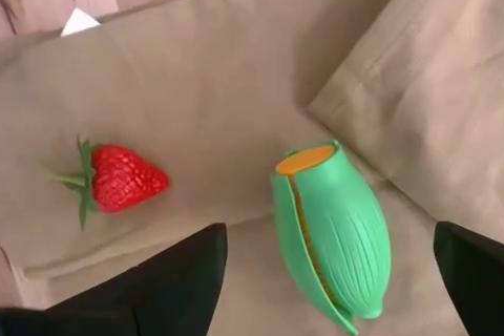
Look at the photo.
Compared with the fingertips, the red strawberry near 120,181 sits off to the side by 0.093 metres left.
Compared with the fingertips, the tan cloth near 483,119 sits off to the side by 0.083 metres right.
To face the tan cloth near 483,119 head-on, the arm should shift in its camera frame up.
Along the camera's viewing axis, the red strawberry near 120,181 is 0.152 metres out.
Along where the gripper points, the separation between its tips and the tan cloth near 483,119 is 0.080 metres.
